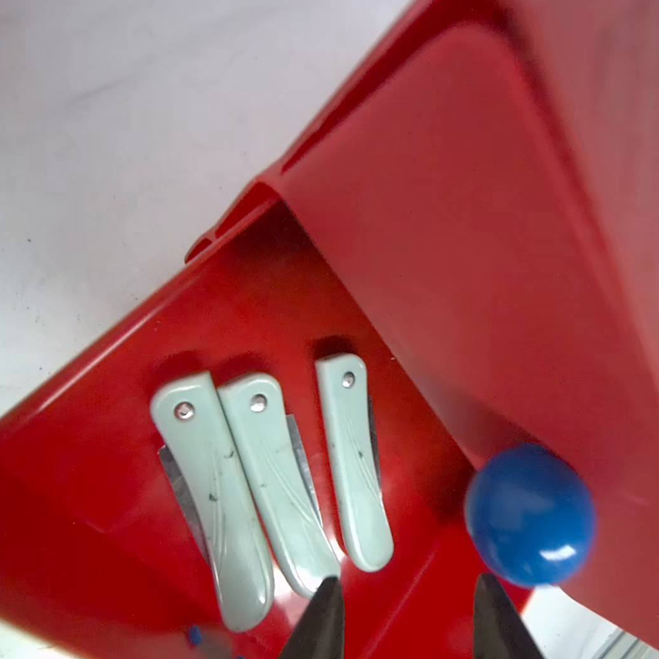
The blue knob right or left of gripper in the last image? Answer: Right
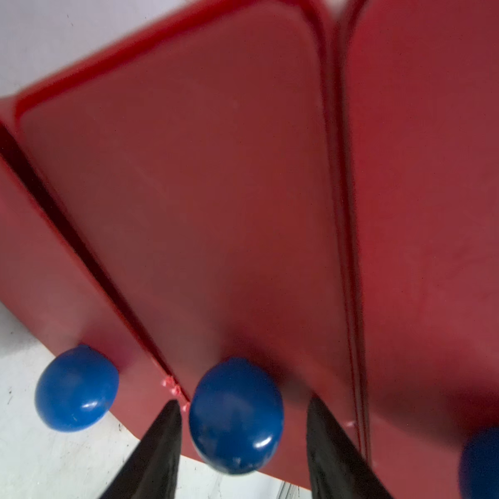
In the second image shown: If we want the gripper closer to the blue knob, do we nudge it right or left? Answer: Left
